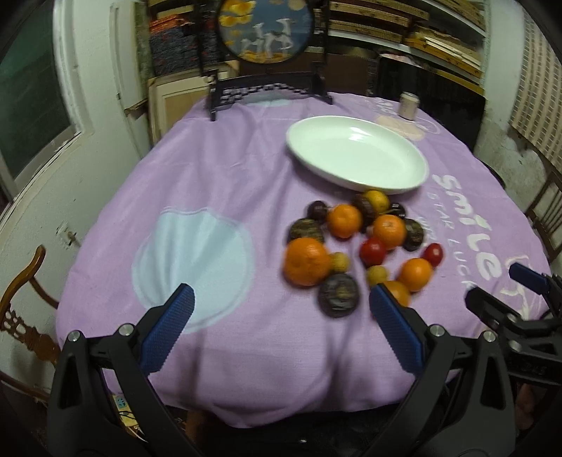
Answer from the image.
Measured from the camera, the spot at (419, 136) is 46.9 cm away.
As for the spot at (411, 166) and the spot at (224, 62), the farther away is the spot at (224, 62).
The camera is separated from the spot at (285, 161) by 32.8 cm.
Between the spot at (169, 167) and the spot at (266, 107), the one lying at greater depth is the spot at (266, 107).
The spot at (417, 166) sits 32.4 cm from the camera.
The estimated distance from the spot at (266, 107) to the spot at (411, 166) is 43.4 cm.
